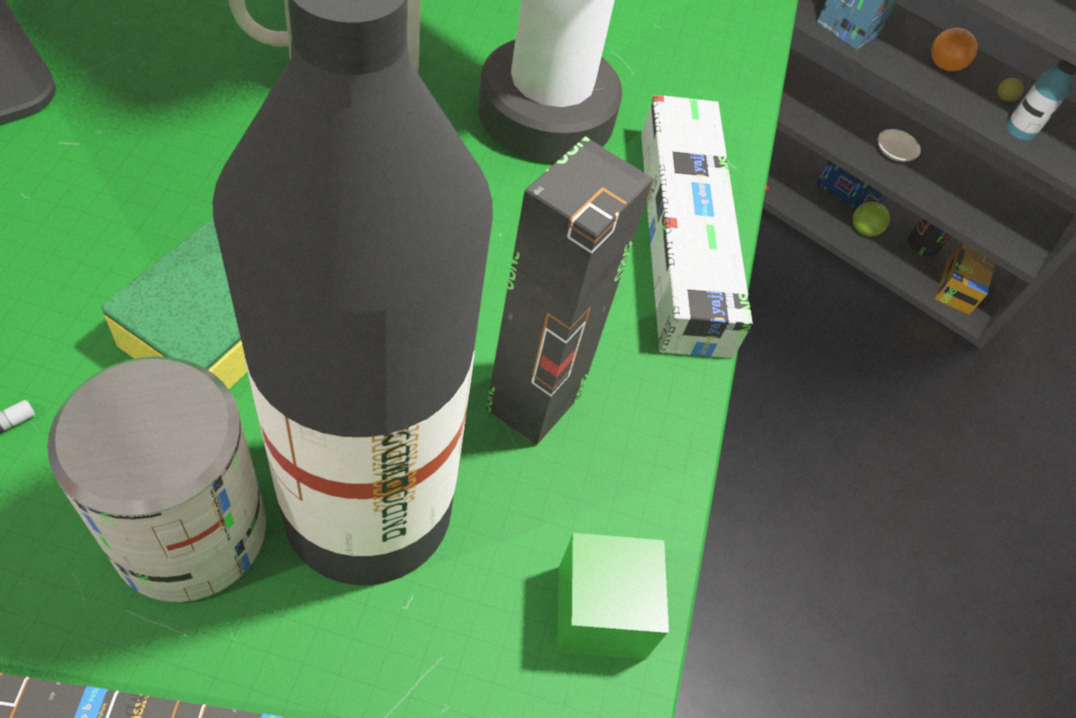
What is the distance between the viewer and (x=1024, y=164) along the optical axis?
1.452m

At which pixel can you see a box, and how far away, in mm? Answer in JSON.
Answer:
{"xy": [693, 230], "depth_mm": 576}

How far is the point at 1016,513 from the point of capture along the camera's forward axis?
153.2cm

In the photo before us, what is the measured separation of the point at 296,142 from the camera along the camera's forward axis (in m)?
0.251

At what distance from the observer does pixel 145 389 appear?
0.385 meters

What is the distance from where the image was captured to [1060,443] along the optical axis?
1.624 meters

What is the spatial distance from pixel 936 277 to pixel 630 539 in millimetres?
1540

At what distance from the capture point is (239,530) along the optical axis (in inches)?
16.61

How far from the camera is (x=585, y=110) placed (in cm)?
62.8

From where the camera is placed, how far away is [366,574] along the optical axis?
45.1 cm

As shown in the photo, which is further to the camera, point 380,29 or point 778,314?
point 778,314

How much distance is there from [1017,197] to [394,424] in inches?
65.03

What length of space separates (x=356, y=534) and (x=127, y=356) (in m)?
0.200

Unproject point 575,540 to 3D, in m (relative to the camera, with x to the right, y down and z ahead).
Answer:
(0.018, 0.087, 0.444)

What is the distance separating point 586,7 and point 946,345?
1374 millimetres

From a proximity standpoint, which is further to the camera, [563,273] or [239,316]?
[563,273]

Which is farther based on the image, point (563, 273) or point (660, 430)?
point (660, 430)

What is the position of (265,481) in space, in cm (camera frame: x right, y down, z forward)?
(-14.4, 6.4, 48.7)
